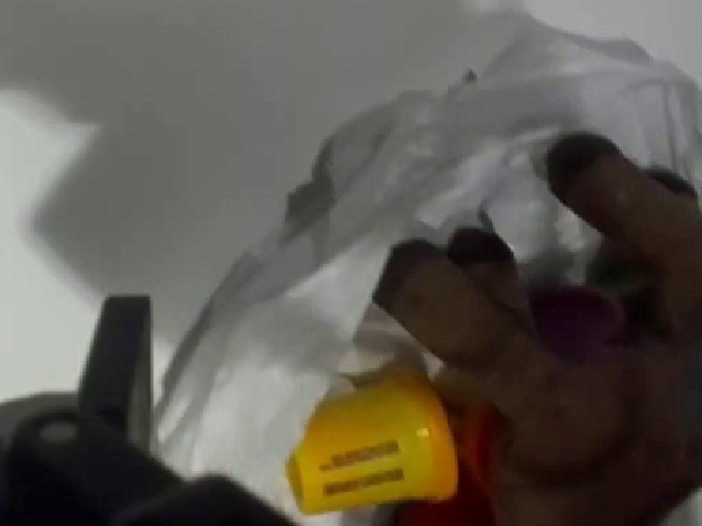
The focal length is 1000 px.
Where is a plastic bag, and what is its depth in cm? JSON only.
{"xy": [427, 169], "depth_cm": 31.8}
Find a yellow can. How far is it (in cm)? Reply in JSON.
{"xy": [372, 458], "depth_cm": 32.9}
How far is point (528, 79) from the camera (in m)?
0.332
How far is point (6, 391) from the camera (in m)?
0.356
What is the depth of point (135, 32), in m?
0.354
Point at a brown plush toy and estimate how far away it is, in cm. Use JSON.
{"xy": [596, 458], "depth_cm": 27.8}
